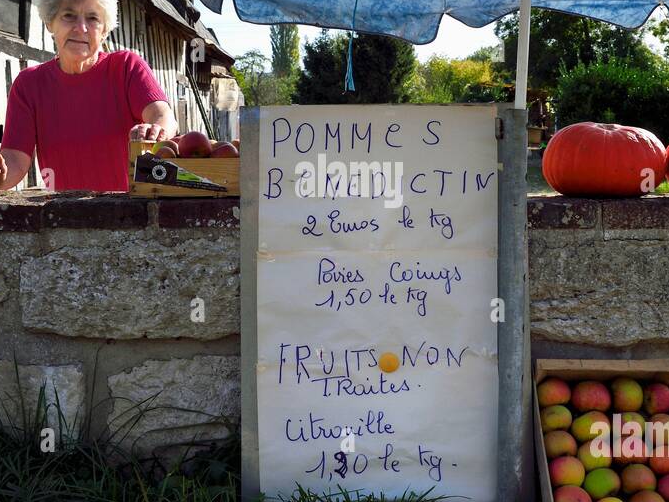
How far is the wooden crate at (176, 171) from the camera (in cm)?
236.7
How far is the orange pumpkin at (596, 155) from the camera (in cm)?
250.6
